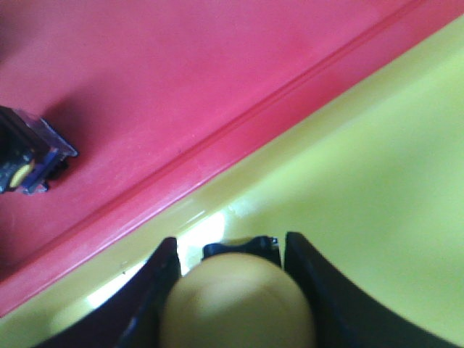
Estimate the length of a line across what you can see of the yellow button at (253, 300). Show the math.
Physical span ≈ 3.4 cm
Opposite edges: (167, 300), (307, 300)
Apparent span = 307 - 167 = 140 px
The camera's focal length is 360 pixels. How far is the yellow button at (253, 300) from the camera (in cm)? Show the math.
Distance = focal length · physical span / apparent span = 360 · 3.4 / 140 = 8.7 cm
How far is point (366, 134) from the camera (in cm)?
18.5
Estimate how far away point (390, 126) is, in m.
0.184
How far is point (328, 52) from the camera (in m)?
0.193
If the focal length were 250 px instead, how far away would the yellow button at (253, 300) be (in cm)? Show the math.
Distance = focal length · physical span / apparent span = 250 · 3.4 / 140 = 6.1 cm
